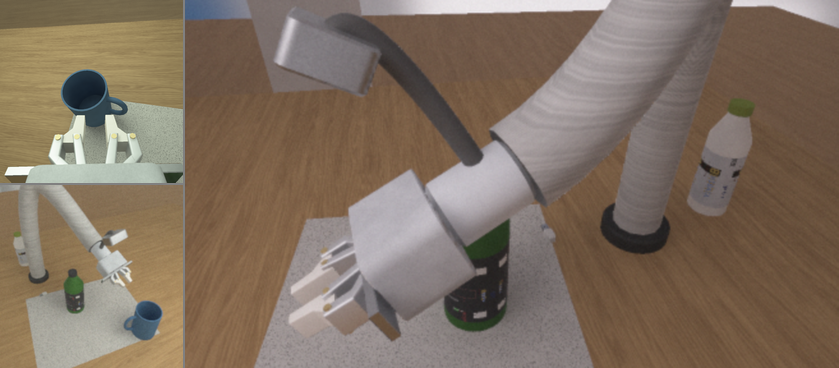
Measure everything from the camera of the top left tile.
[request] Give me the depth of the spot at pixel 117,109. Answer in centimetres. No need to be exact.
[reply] Estimated at 32 centimetres.
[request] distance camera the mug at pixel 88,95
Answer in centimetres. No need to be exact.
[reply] Roughly 34 centimetres.
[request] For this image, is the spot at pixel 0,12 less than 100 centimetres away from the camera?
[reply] No
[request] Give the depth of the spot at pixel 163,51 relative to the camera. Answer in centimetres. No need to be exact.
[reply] The camera is 37 centimetres from the spot at pixel 163,51.
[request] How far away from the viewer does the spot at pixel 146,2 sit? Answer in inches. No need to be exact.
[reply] Roughly 67 inches.
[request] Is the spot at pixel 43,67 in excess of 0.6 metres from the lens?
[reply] No
